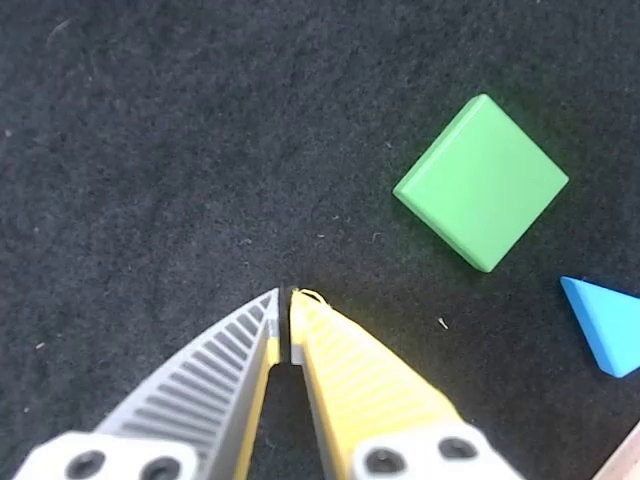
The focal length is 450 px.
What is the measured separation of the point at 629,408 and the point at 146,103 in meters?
0.171

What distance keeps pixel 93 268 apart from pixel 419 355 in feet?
0.312

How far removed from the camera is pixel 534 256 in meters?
0.135

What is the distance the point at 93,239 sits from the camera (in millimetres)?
122

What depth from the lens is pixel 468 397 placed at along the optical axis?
0.450 feet

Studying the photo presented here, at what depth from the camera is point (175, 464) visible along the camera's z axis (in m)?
0.069

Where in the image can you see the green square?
(481, 182)

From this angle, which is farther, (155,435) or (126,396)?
(126,396)

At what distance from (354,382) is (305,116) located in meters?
0.071

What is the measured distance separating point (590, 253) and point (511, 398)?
5.0 centimetres

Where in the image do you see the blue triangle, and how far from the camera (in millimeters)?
[606,321], 134 millimeters

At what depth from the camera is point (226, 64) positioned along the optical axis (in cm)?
12.1

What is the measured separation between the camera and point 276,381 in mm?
130

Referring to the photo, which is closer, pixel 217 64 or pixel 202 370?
pixel 202 370

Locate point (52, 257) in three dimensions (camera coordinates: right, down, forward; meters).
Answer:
(-0.068, 0.006, 0.122)

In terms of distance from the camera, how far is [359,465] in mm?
70

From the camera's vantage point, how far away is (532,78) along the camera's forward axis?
0.427ft

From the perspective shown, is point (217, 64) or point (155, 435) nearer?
point (155, 435)

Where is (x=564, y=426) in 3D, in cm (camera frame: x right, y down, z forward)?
(7.9, 5.9, 14.1)
